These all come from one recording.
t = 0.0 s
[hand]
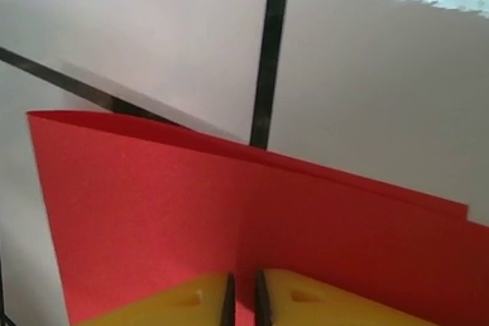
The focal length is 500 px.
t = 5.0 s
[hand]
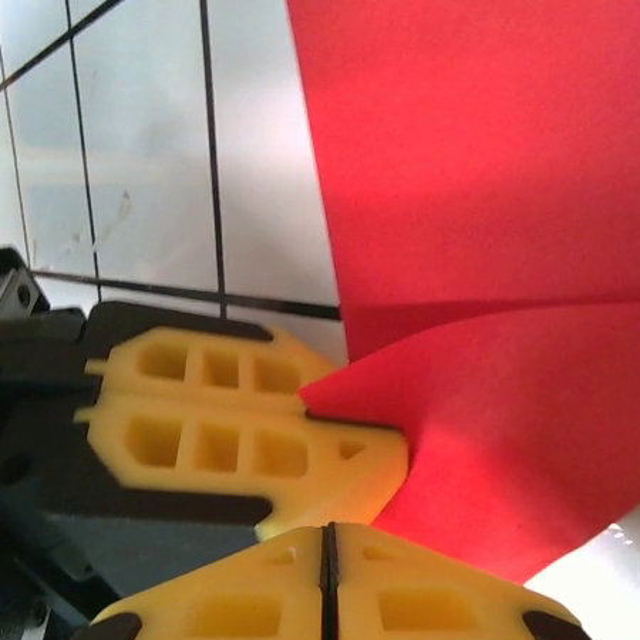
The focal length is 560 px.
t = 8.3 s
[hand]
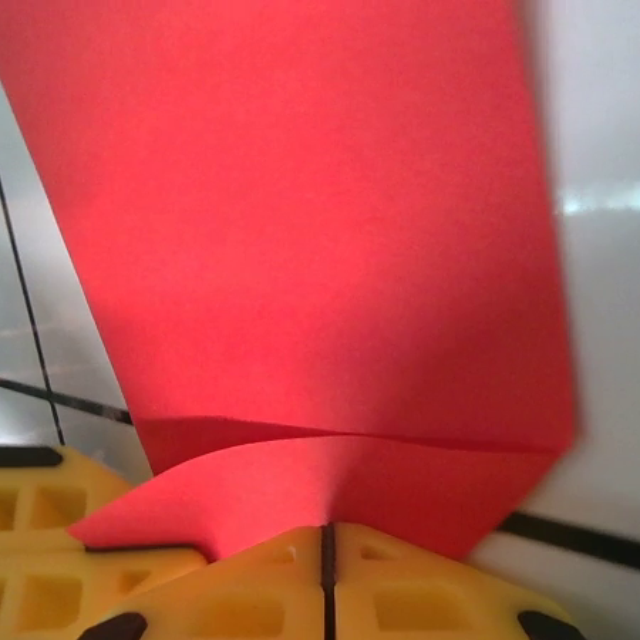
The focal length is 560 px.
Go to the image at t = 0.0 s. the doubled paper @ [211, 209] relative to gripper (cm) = 0.7 left, then 1.6 up, then 0.6 forward
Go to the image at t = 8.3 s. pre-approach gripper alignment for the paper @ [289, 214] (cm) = 0.6 left, then 5.3 up
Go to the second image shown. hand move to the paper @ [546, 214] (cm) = 3.6 right, then 5.1 up, then 2.6 forward
